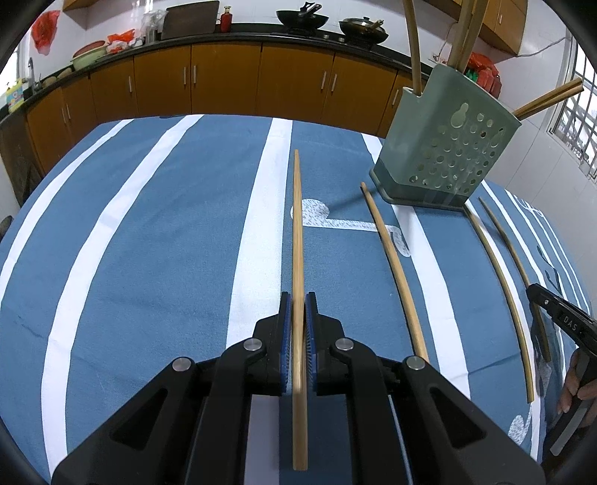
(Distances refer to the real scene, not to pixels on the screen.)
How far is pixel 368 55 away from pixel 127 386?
1416mm

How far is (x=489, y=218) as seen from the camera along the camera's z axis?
0.810 feet

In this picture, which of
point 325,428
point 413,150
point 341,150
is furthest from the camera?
point 341,150

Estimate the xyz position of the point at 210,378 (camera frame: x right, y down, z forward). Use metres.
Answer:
(-0.030, 0.047, 0.065)

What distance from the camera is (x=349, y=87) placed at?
1.042 meters

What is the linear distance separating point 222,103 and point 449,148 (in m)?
1.263

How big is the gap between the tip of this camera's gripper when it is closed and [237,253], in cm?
4.9

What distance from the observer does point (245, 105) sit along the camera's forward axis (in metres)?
1.098

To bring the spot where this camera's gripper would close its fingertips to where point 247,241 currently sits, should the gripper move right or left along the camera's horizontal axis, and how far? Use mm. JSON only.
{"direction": "left", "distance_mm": 33}

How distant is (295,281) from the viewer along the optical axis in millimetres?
133

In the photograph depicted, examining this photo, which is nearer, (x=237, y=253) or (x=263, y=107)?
(x=237, y=253)

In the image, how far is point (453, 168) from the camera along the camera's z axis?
0.592 ft

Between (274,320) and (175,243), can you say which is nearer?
(274,320)

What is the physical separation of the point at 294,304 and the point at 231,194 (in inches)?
4.20

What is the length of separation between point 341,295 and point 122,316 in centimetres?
13.6

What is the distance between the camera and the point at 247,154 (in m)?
0.222

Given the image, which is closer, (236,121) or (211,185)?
(211,185)

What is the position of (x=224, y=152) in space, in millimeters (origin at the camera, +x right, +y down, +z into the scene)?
(-77, -93, 219)

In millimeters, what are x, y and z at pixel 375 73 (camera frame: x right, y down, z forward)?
(430, -926, 964)

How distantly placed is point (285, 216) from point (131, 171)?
0.553 ft

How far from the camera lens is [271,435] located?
0.081 meters

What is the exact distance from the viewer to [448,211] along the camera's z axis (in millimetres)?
228

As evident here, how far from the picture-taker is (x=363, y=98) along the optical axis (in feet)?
3.578

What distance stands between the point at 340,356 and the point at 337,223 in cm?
11.9

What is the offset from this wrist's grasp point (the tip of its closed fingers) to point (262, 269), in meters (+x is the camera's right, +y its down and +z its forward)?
(-0.021, -0.018, 0.011)

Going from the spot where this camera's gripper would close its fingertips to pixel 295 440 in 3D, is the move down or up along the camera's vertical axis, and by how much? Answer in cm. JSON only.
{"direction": "down", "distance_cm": 5.7}

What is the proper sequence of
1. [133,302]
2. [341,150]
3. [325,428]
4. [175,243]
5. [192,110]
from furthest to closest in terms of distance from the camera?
[192,110] > [341,150] > [175,243] > [133,302] > [325,428]
